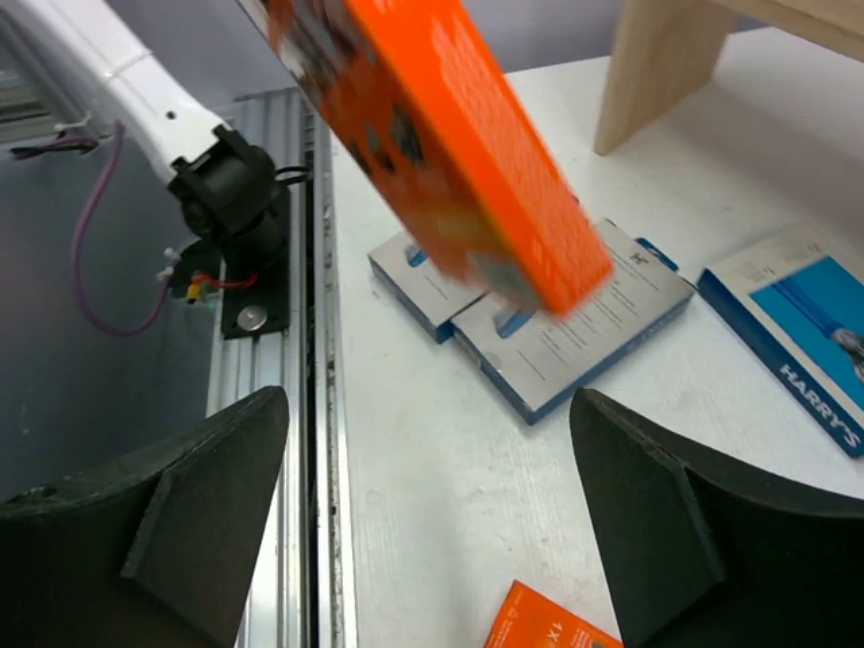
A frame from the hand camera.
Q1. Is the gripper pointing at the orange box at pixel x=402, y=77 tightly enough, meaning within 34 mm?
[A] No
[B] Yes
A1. A

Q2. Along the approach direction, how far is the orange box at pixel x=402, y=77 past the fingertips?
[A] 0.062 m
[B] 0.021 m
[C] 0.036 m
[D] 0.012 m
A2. C

